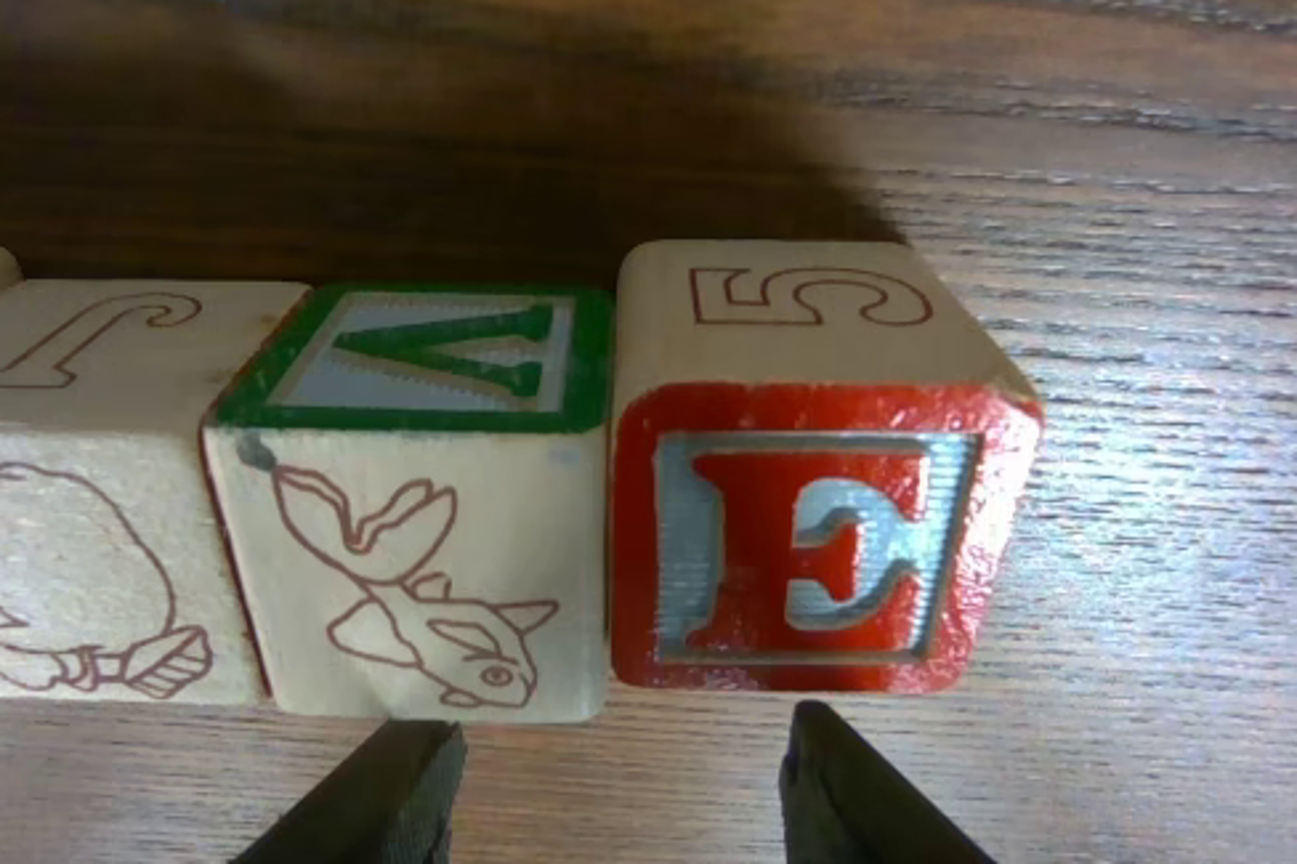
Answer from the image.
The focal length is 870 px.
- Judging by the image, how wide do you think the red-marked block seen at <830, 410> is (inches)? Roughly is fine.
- Roughly 1 inch.
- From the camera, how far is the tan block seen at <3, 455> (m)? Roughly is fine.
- That's 0.06 metres.
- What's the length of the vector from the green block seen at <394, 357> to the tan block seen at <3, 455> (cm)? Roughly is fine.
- I get 3 centimetres.
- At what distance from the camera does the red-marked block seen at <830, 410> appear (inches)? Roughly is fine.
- Around 2 inches.
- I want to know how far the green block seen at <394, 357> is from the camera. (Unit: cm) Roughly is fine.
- Looks like 7 centimetres.
